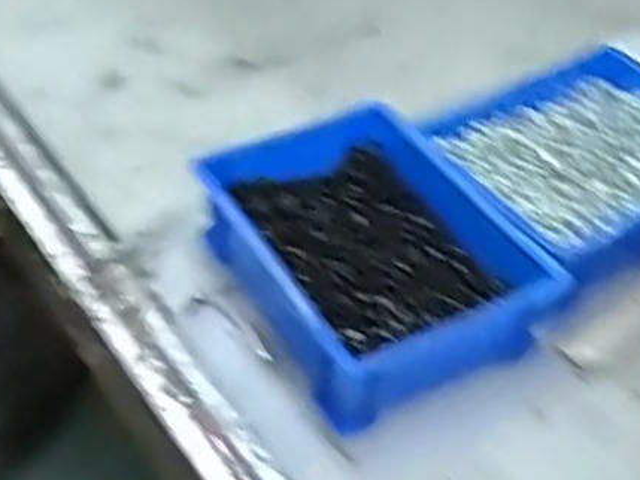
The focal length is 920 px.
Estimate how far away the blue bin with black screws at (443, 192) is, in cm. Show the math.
Edges: (297, 129), (465, 374)
Real size ≈ 18.3 cm
Size in pixels = √((465 - 297)² + (374 - 129)²) = 297 px
Depth = focal length · real size / size in pixels = 920 · 18.3 / 297 = 56.7 cm
